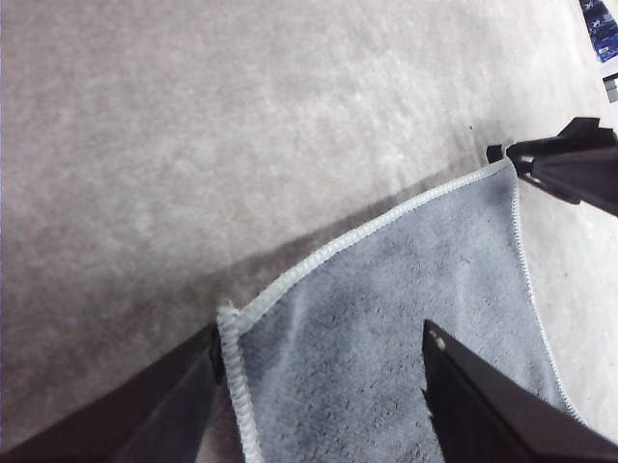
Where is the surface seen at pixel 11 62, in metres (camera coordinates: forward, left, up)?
(0.114, 0.081, 0.044)

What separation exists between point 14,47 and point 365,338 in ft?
0.491

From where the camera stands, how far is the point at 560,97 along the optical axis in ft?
1.477

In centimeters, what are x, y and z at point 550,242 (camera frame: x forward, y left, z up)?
(35.6, -18.5, -1.0)

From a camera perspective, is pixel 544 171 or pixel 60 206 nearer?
pixel 60 206

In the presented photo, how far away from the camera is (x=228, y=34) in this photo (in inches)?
6.53

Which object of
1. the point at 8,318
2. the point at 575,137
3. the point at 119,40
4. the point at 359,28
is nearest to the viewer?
the point at 8,318

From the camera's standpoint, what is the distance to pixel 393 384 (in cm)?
18.6

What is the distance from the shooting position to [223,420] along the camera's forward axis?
0.136 meters

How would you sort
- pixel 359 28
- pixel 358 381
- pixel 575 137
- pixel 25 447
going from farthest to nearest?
1. pixel 575 137
2. pixel 359 28
3. pixel 358 381
4. pixel 25 447

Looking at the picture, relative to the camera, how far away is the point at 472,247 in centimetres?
25.2

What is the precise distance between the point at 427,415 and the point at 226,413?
102 millimetres

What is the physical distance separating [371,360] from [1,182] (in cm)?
13.8

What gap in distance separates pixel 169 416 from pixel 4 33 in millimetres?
107

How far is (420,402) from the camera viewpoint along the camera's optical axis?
0.197 meters

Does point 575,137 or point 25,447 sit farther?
point 575,137

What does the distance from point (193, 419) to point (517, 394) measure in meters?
0.069

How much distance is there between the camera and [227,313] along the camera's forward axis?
13.5 centimetres

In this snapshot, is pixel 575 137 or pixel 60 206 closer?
pixel 60 206

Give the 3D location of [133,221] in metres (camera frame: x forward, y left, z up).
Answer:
(0.129, 0.055, 0.003)

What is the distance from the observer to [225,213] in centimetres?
15.0

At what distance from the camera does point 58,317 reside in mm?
111

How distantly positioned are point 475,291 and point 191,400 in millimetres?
190
